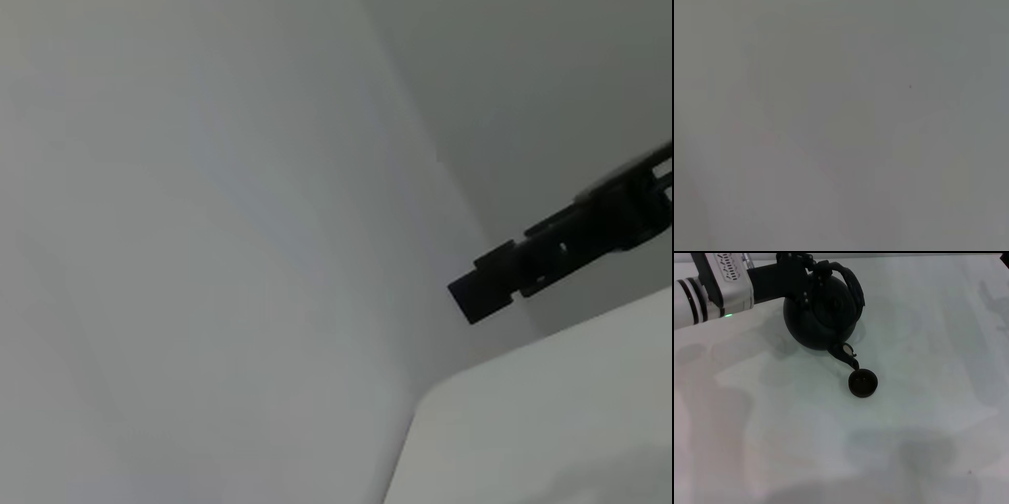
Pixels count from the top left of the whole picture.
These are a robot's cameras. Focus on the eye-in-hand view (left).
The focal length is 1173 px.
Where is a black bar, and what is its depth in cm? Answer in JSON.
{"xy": [624, 205], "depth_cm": 46.4}
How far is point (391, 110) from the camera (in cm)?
91.9
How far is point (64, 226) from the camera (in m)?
0.508
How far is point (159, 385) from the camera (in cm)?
53.4
